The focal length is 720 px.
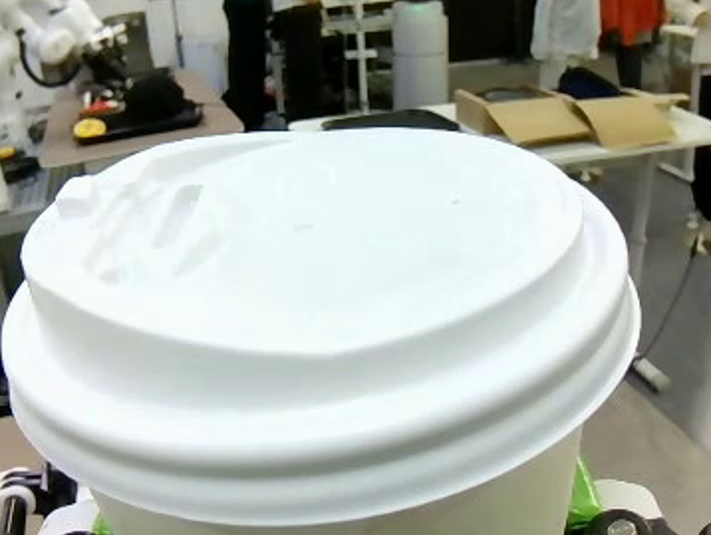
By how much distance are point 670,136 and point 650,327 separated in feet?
3.49

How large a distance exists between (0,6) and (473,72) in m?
5.23

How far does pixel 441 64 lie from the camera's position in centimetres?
466.5

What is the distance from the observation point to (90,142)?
6.488 ft

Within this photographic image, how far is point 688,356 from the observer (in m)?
2.43

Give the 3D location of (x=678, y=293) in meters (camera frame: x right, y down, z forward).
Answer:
(1.356, 0.114, 2.848)

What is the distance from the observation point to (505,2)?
6825mm

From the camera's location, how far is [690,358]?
2416 mm

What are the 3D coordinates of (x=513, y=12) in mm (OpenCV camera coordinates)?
(1598, -2539, 6869)

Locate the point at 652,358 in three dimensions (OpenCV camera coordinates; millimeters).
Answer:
(1066, 331, 2448)

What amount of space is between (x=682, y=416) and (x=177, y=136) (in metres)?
1.78

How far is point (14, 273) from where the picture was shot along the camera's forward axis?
206.7 cm

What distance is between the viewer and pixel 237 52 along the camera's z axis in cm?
472.5

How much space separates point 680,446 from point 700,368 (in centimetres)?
48.8

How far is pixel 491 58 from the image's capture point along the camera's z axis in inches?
272.96

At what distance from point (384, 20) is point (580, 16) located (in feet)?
7.21

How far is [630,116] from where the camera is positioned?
5.918ft
